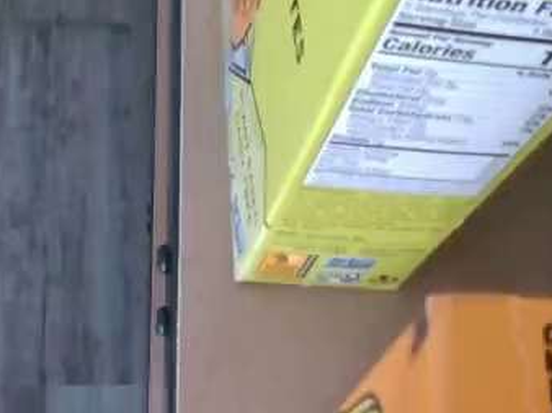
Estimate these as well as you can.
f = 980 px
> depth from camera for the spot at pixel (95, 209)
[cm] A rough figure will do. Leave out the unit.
105
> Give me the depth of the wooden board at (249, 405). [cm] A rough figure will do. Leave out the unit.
27
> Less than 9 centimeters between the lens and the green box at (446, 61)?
No
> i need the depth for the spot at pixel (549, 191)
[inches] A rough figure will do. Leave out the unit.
12
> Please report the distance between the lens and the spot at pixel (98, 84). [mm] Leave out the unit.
1117
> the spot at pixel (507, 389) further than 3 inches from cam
Yes
